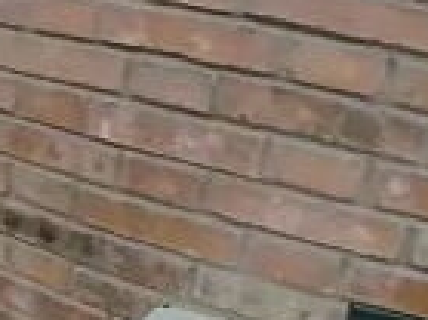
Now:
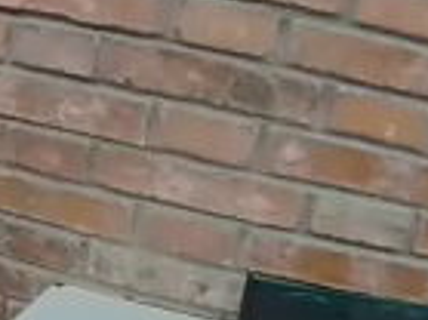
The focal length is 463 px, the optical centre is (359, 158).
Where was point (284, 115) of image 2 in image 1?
[391, 152]
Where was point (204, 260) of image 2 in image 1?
[307, 287]
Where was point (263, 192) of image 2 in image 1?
[367, 224]
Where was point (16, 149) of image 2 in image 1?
[132, 177]
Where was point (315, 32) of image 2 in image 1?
[421, 72]
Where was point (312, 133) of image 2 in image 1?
[417, 169]
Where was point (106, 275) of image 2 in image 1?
[212, 298]
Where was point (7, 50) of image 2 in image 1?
[126, 85]
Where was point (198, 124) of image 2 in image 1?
[308, 158]
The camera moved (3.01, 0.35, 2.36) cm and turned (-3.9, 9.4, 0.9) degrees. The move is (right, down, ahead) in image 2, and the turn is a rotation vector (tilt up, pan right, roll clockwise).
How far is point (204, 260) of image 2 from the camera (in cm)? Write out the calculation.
In image 1: (307, 287)
Lens distortion: too large to triangulate
Depth by eye ≈ 51.4 cm
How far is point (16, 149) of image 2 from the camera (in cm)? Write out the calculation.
In image 1: (132, 177)
Lens distortion: too large to triangulate
Depth by eye ≈ 47.3 cm
